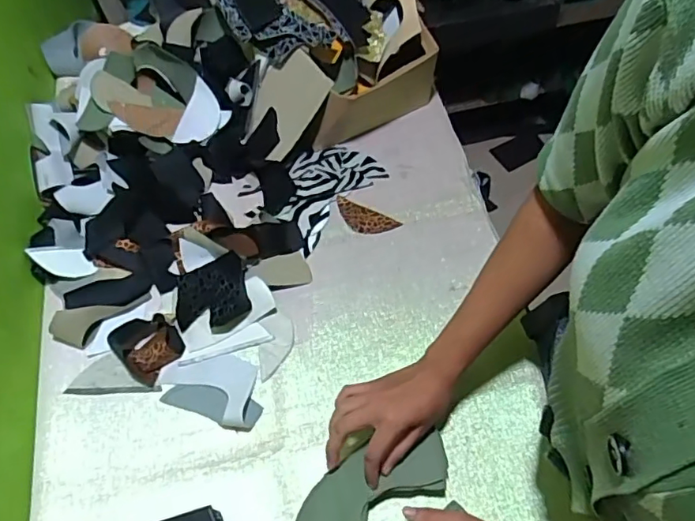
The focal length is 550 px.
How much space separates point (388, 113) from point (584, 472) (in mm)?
601

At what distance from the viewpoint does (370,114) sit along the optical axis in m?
0.812

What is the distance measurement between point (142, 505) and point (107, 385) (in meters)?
0.150

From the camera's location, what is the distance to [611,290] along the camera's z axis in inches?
11.30

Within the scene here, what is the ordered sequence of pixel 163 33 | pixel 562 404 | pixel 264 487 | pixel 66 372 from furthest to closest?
pixel 163 33, pixel 66 372, pixel 264 487, pixel 562 404

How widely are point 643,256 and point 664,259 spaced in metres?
0.015

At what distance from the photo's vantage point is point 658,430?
269 mm

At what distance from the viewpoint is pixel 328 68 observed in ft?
2.669

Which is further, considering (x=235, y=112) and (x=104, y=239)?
(x=235, y=112)

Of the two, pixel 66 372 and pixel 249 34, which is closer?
pixel 66 372

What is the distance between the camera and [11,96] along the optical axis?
0.758 m

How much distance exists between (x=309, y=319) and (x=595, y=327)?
16.85 inches

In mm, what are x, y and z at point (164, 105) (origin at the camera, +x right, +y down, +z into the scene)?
(-267, -227, 798)

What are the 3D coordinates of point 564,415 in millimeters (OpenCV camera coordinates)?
(164, 117, 412)

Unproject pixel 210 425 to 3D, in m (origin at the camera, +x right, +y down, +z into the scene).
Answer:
(-0.158, 0.190, 0.629)

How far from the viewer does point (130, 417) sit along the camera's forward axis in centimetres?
63.5

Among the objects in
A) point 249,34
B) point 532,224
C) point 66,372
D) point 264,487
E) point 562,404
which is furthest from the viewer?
point 249,34

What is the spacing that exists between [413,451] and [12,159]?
63.3 cm

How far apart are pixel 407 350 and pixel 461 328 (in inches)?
5.70

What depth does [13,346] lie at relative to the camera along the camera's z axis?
641 mm

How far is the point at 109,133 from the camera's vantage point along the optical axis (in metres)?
0.755

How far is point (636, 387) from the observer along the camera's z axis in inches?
11.01

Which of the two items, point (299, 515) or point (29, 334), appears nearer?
point (299, 515)
